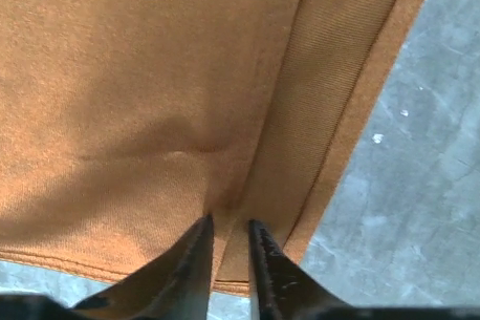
> Does the end effector need a leftward or rightward shift to align with the cloth near column 121, row 83? Reply in plain English.
Pretty sure it's left.
> How much more forward travel do the fingers need to be level with the cloth near column 121, row 83? Reply in plain English.
About 2.0cm.
